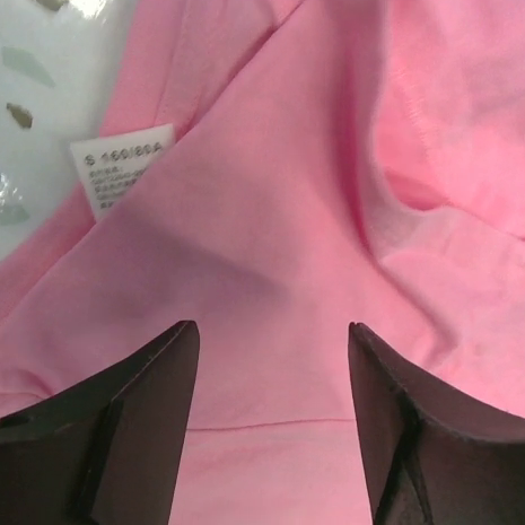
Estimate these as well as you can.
**Of the two upright gridlines in a rule-of-thirds overlay, which one, right or left, is more distant from the small white printed size tag at column 110, row 163?
a. right
b. left**
a

**If one arm comes in from the left edge of the photo and another from the right, which arm is farther from the small white printed size tag at column 110, row 163, right or left?
a. left
b. right**
b

